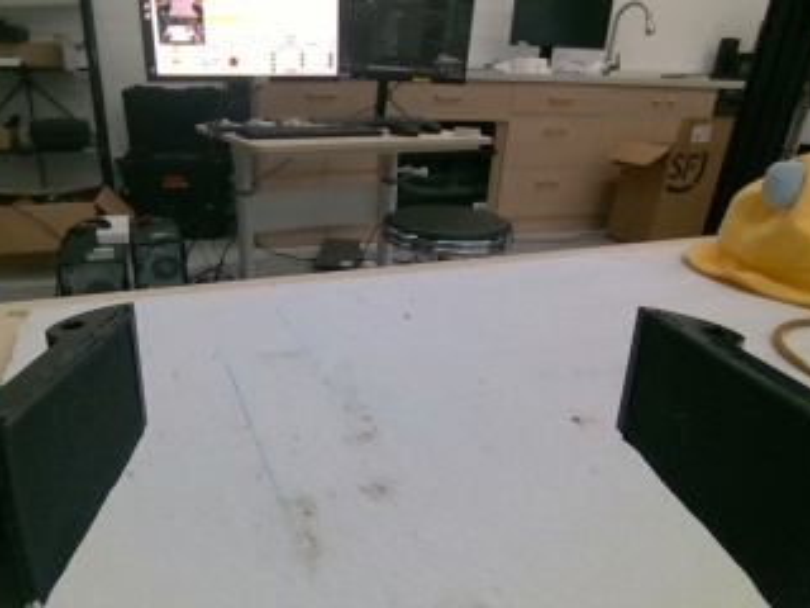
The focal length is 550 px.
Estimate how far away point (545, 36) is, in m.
3.005
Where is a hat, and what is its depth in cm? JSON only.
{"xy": [783, 252], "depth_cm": 48.6}
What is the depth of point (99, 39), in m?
2.731
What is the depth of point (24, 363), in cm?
34.9
